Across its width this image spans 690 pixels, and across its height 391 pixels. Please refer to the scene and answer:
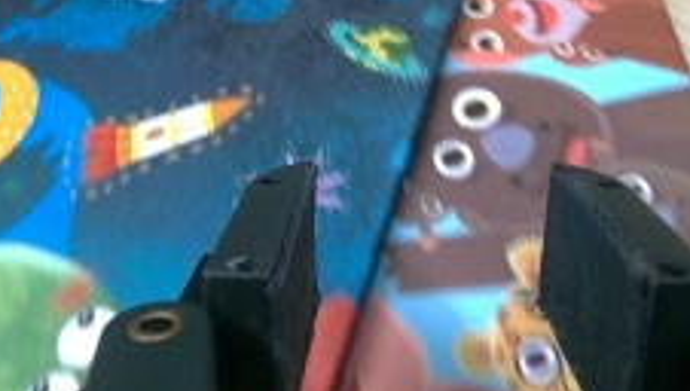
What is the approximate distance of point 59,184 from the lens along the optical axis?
155 millimetres

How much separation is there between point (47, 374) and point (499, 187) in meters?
0.10

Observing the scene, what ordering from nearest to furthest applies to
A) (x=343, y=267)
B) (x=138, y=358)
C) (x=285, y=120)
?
(x=138, y=358)
(x=343, y=267)
(x=285, y=120)

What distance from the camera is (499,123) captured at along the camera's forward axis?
0.511 feet

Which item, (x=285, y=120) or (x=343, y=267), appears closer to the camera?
(x=343, y=267)

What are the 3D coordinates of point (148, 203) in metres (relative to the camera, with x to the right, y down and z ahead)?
(-0.043, 0.002, 0.148)

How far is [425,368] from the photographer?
127 millimetres

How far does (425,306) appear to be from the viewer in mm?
133

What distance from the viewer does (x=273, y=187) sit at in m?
0.09

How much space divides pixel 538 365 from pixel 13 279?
0.356 ft

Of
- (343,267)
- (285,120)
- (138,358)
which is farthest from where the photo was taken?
(285,120)

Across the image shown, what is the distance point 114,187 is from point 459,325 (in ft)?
0.27

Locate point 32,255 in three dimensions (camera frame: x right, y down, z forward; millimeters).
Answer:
(-67, 13, 145)

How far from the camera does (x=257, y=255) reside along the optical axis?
2.82 inches

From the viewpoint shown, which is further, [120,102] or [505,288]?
[120,102]

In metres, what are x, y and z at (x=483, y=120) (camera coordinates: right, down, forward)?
(0.033, -0.018, 0.157)

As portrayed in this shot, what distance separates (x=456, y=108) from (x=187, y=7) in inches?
3.20

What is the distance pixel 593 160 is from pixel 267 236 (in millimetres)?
97

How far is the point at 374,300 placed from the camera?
13.6 cm

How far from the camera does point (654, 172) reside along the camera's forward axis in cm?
14.2

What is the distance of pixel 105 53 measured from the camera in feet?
0.59

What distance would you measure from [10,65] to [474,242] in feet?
0.44
